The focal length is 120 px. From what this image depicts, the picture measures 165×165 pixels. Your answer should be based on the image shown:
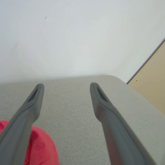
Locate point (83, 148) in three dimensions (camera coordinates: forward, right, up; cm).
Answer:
(31.6, 0.2, -17.8)

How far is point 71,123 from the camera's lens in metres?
0.373

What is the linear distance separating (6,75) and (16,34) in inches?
6.59

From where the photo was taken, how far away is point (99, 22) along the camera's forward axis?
1.461 ft

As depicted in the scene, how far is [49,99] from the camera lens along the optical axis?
0.405 m

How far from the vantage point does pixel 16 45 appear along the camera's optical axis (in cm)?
33.6

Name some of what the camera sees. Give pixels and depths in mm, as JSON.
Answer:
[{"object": "seat", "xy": [65, 116], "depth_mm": 385}]

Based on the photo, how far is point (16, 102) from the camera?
0.335 meters

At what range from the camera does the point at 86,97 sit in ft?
1.696

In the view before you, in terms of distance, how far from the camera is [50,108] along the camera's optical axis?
0.376 meters

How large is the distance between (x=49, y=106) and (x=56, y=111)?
0.028 meters

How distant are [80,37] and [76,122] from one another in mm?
314

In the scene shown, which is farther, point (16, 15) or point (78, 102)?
point (78, 102)

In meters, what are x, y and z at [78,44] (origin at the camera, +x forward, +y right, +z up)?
(0.480, -0.016, 0.154)

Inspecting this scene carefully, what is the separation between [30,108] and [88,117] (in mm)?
378

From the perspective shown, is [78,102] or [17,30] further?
[78,102]

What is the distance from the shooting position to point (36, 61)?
1.399ft

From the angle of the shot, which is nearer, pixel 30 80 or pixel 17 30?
pixel 17 30
